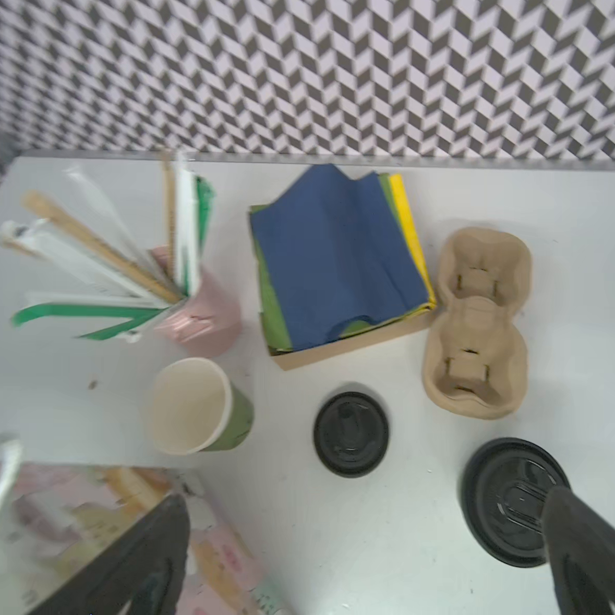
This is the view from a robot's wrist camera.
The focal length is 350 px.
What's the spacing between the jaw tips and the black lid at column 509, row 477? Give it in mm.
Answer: 243
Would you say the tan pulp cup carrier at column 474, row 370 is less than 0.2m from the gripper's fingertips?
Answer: no
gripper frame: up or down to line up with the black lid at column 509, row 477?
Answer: down
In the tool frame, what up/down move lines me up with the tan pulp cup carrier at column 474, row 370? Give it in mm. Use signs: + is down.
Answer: 147
